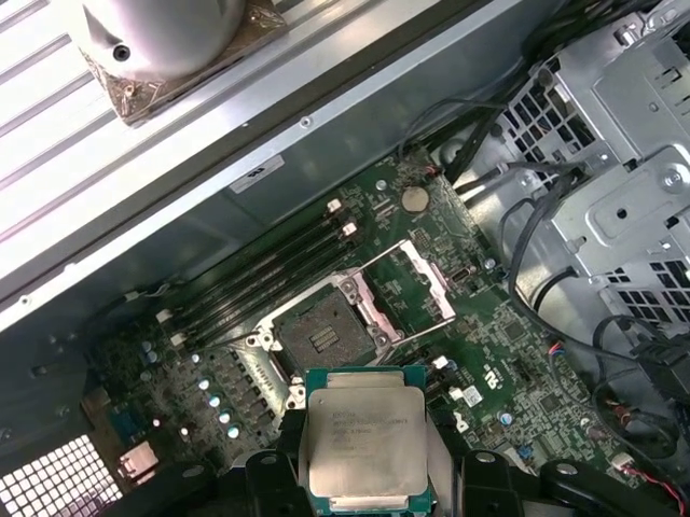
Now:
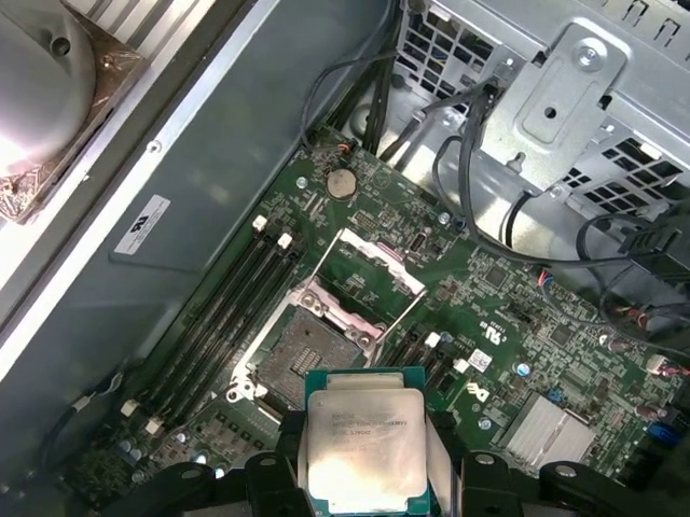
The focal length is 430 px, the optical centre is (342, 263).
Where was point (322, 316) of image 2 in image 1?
[354, 305]
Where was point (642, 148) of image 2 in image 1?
[686, 272]
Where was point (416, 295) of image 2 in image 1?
[444, 320]
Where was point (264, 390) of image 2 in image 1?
[280, 347]
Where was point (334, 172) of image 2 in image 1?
[412, 188]
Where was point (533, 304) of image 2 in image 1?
[536, 367]
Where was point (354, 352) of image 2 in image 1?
[368, 346]
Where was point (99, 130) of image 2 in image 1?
[224, 71]
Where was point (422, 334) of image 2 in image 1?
[433, 354]
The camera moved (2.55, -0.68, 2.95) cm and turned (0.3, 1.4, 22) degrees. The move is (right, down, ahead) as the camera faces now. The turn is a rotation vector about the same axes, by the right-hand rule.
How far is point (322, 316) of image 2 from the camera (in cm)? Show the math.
In image 1: (354, 305)
Lens distortion: small
With the camera's turn undone = (354, 305) rotated by (-0.3, -1.4, -22) degrees = (359, 302)
Shift in x = 359 - 322 = 37 px
Pixels from centre = 359 - 342 = 17 px
Depth = (focal length · move right - pixels from centre · move ahead) / shift = (430 · 2.55 - 17 · 2.95) / 37 = (1096.5 - 50.15) / 37 = 1046.35 / 37 = 28.3 cm
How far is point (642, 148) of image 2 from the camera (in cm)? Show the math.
In image 1: (686, 272)
Lens distortion: small
With the camera's turn undone = (686, 272) rotated by (-0.3, -1.4, -22) degrees = (648, 149)
Shift in x = 648 - 642 = 6 px, too small to triangulate
Estimated depth ≈ 22.1 cm
